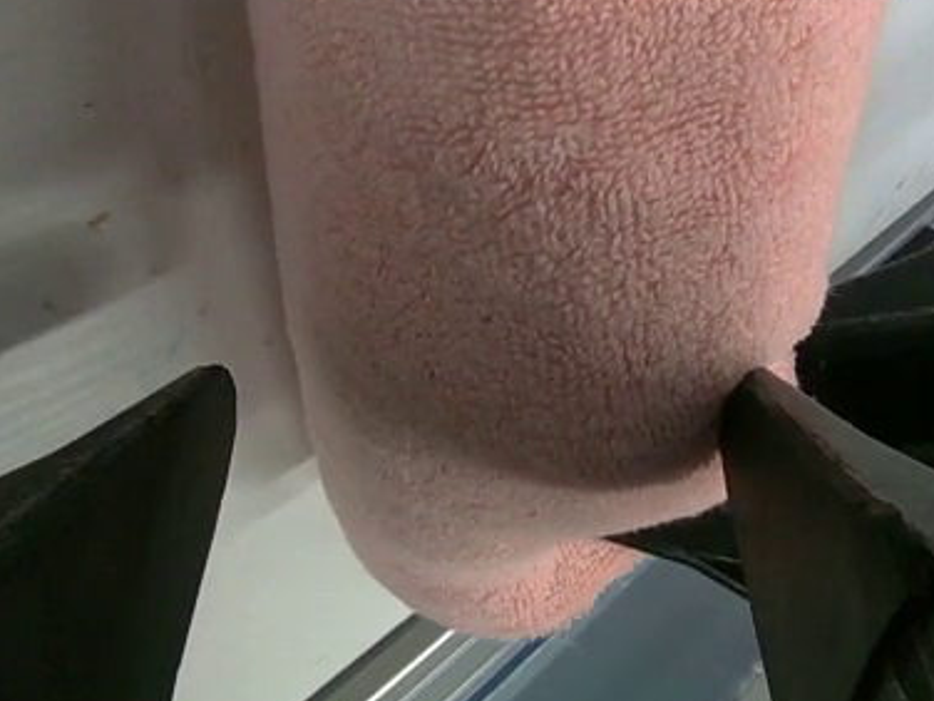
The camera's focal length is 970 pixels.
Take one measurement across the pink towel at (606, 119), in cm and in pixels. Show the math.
True size ≈ 7.6 cm
Opposite edges: (264, 119), (858, 119)
Apparent size = 858 - 264 = 594 px
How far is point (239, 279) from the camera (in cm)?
17.8
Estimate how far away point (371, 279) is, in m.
0.12
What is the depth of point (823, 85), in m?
0.12
